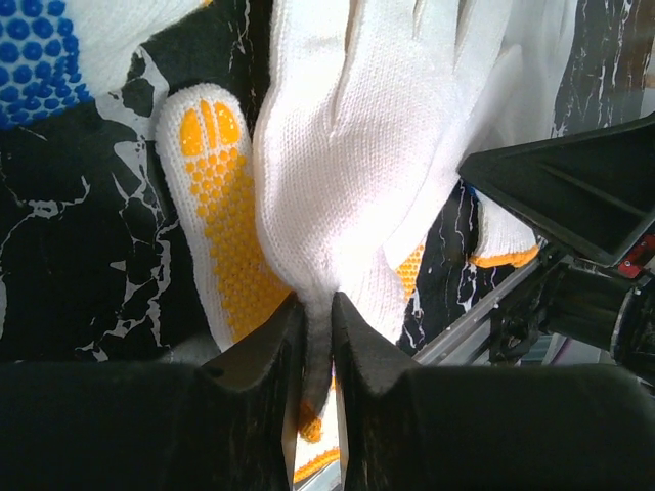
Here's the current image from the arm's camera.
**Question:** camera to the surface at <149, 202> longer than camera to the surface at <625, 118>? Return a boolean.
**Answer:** false

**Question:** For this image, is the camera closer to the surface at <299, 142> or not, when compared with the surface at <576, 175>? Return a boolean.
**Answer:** true

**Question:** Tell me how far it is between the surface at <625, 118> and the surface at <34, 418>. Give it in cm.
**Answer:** 56.2 centimeters

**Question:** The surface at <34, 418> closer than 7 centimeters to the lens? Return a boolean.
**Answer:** true

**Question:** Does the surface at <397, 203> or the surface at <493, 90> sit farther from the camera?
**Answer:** the surface at <493, 90>

